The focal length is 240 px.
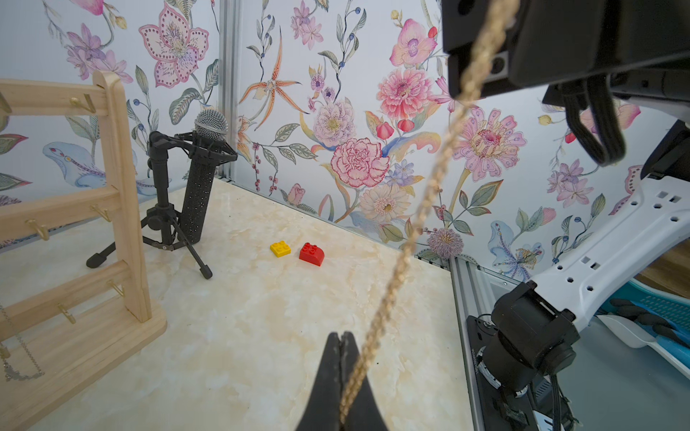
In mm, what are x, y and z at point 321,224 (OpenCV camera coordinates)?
(-54, 36, 640)

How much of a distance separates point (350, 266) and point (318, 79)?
447mm

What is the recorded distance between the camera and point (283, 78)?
648mm

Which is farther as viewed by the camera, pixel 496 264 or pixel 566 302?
pixel 496 264

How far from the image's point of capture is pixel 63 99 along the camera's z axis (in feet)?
0.62

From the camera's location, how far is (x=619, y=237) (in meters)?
0.29

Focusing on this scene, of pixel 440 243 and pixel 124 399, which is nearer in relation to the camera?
pixel 124 399

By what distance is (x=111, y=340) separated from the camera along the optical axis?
28.7 cm

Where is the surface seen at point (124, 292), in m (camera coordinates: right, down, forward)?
(-0.280, 0.099, 0.311)

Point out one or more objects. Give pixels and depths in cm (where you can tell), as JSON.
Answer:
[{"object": "gold necklace", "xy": [421, 219]}, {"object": "yellow brick", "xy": [280, 249], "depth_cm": 50.1}, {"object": "red brick", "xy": [312, 253], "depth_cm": 49.9}, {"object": "tripod", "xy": [162, 180], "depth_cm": 36.6}]

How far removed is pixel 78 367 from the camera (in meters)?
0.26

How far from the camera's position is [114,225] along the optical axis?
0.885ft

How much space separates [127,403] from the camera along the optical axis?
0.830 ft

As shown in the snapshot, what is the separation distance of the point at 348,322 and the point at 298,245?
0.20 meters

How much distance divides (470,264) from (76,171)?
0.88 meters

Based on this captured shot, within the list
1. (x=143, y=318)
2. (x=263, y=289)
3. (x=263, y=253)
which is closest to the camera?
(x=143, y=318)

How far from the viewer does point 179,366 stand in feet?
0.96

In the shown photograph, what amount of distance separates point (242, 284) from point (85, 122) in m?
0.39
